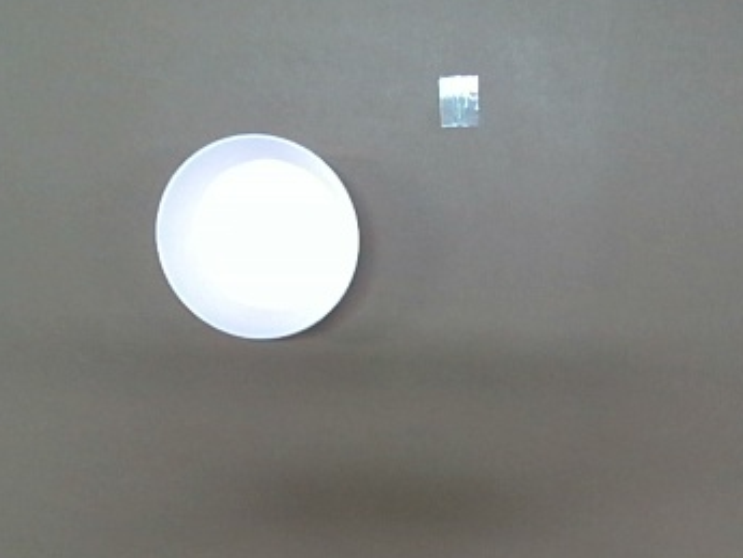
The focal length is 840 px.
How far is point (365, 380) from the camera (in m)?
0.564
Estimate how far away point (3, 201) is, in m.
0.533
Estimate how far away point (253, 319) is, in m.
0.542
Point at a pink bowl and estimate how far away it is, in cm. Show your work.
Pixel: (261, 235)
Edges: (258, 134), (258, 339)
Span in the image = 339 - 134 = 205 px
Physical span ~ 12.8 cm
Distance from the camera = focal length * physical span / span in the image = 840 * 12.8 / 205 = 52.4 cm
